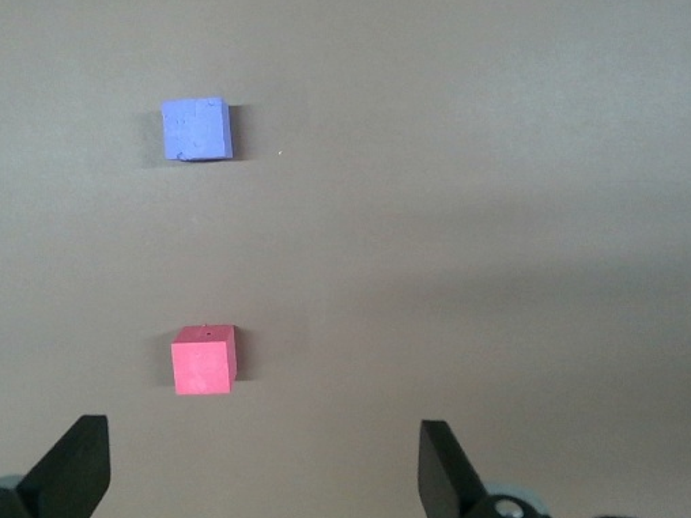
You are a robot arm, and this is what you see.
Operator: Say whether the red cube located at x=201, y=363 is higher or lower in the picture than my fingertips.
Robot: higher
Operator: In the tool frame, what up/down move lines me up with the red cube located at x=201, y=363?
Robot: down: 9.5 cm
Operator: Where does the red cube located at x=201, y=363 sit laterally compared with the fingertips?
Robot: left: 9.4 cm
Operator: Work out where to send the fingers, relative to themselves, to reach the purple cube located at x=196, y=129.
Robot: left: 9.3 cm, up: 15.1 cm, forward: 38.2 cm
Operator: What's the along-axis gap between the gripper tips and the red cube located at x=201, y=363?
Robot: approximately 39.7 cm
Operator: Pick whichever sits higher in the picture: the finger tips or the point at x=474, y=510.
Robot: the finger tips
